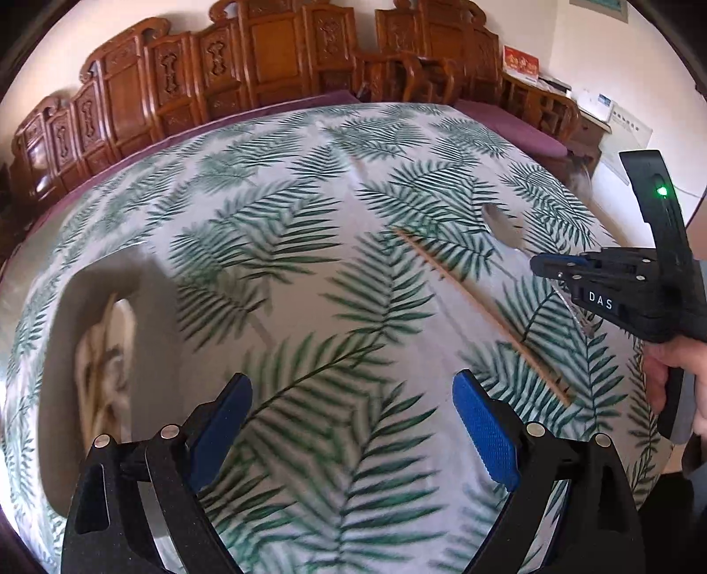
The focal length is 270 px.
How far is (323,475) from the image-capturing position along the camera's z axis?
12.8cm

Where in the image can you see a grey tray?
[84, 353]

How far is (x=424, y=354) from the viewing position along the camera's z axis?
0.558 ft

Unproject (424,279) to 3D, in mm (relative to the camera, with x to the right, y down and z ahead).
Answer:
(55, -16, 205)

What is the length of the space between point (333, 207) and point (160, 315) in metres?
0.18

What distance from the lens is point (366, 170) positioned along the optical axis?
30.0cm

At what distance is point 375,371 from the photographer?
6.46 inches

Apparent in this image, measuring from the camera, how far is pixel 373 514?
0.11 meters

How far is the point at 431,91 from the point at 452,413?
90.5 centimetres

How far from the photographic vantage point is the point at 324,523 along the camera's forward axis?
111mm

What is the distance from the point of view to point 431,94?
65.5cm

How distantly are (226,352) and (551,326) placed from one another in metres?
0.25

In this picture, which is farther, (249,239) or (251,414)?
(249,239)

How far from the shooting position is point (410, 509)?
4.53 inches

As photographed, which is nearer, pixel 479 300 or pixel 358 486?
pixel 358 486

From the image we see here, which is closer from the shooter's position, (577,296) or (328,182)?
(577,296)

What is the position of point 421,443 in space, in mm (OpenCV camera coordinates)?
(40, 82, 138)

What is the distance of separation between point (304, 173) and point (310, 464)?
298 millimetres
